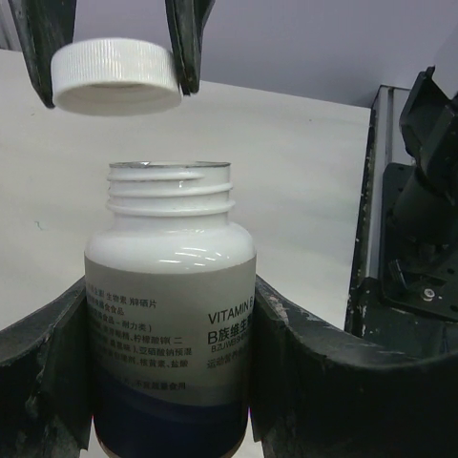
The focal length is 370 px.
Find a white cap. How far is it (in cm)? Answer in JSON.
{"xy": [102, 76], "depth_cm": 9.5}
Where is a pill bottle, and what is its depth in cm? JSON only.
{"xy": [170, 271], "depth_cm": 8.6}
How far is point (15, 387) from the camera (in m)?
0.06
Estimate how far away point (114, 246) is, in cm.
9.1
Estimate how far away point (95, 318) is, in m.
0.10
